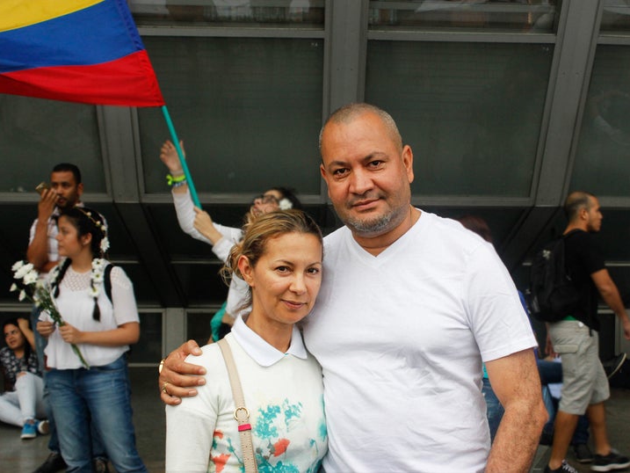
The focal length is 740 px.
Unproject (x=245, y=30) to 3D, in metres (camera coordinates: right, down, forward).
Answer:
(-0.55, -1.63, 5.83)

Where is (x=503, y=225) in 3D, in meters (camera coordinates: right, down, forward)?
(1.69, -0.10, 6.63)

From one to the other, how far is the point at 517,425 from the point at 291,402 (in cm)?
68

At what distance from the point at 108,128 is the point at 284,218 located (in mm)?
3997

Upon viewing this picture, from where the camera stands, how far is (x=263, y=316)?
2.40 metres

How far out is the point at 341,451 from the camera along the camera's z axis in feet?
7.56

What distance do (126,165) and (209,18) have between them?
1.38m

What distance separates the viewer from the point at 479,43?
5.91 m

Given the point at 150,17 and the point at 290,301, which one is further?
the point at 150,17

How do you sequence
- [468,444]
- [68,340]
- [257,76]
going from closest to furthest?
[468,444] < [68,340] < [257,76]

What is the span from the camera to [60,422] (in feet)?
14.5

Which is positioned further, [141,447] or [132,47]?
[141,447]

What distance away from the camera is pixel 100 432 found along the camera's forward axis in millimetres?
4368

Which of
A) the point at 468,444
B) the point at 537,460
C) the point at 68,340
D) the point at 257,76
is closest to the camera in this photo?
the point at 468,444

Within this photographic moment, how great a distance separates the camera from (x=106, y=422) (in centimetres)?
433

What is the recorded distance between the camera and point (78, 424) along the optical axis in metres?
4.41

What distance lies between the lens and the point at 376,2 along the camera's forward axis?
5.77m

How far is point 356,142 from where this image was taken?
2.32 metres

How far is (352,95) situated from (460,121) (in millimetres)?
971

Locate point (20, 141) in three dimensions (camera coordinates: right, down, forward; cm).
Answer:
(-248, -80, 622)

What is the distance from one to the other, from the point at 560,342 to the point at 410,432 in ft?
10.6

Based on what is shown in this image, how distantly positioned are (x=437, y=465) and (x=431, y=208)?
14.5ft

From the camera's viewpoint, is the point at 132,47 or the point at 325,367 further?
the point at 132,47
